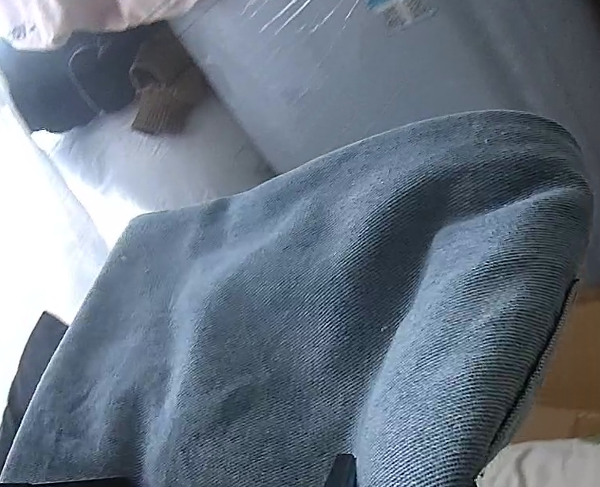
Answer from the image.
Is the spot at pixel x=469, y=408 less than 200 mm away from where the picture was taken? yes
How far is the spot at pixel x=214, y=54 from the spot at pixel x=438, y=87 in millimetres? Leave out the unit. 327
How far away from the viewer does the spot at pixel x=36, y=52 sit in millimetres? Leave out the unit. 888
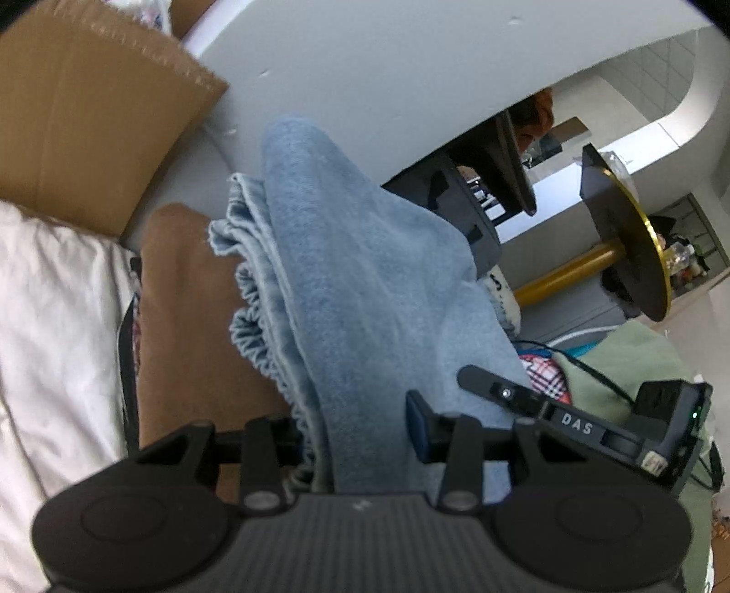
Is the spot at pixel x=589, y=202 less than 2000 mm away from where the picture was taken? yes
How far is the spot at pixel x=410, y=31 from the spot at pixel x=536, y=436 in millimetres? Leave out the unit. 279
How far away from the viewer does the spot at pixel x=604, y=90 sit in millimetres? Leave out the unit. 1858
